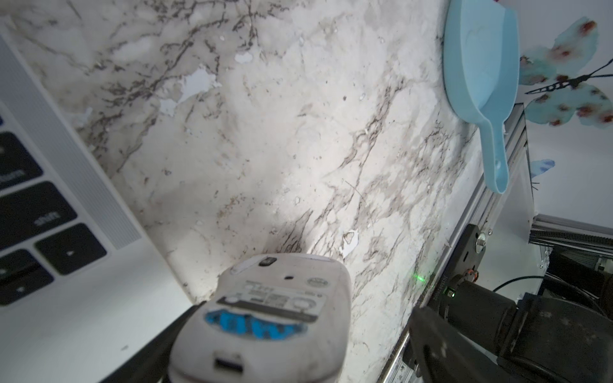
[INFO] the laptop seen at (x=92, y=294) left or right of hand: Left.
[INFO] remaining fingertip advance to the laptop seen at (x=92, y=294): 0.7 centimeters.
